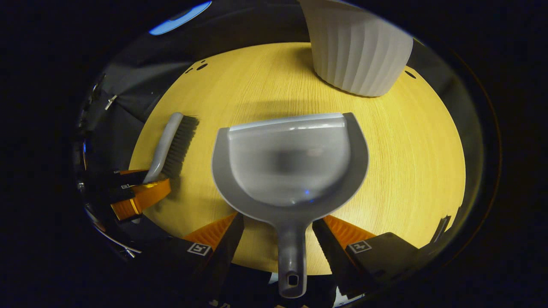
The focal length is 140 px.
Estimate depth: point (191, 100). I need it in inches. I'd say 12.3 in.
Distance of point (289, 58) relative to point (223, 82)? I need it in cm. Straight line: 20.3 cm.
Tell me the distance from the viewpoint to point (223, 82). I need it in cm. The camera is 30.7 cm from point (223, 82).
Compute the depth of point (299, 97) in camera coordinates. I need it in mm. 242 mm, roughly.
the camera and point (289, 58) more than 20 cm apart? yes
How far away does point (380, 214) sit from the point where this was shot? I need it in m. Roughly 0.149 m.
